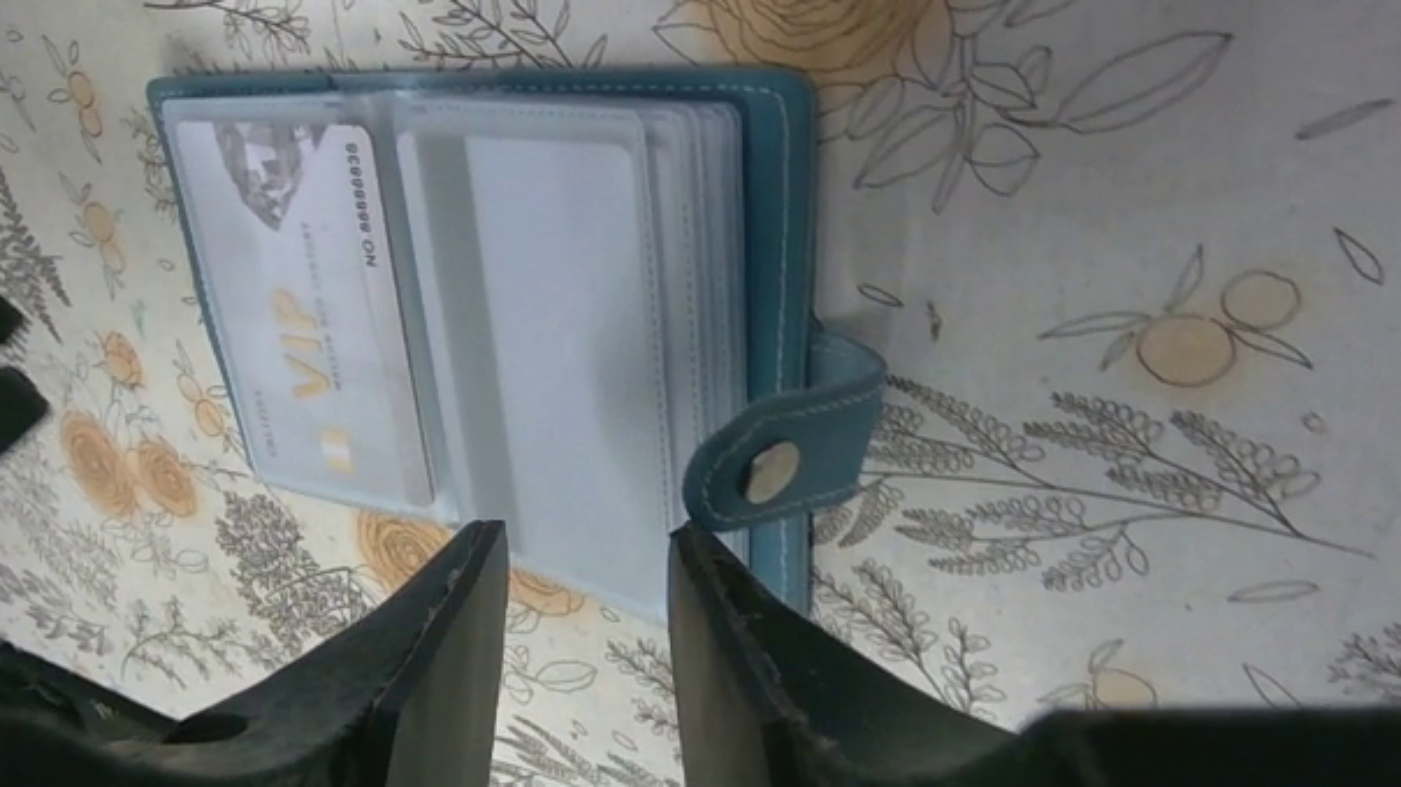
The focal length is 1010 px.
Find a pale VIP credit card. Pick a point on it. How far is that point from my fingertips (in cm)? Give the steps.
Where the fingertips would meet: pixel (584, 539), depth ≈ 14.9 cm
Pale VIP credit card: pixel (281, 184), depth ≈ 20.6 cm
Forward = object depth - fingertip depth = 20.6 - 14.9 = 5.7 cm
Right of the fingertips ≈ -6.3 cm
Down from the fingertips ≈ -6.6 cm
Total distance = sqrt(forward^2 + right^2 + down^2) = sqrt(5.7^2 + (-6.3)^2 + (-6.6)^2) = 10.8 cm
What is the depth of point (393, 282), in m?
0.201
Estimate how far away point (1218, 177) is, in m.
0.126
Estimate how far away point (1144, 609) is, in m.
0.154
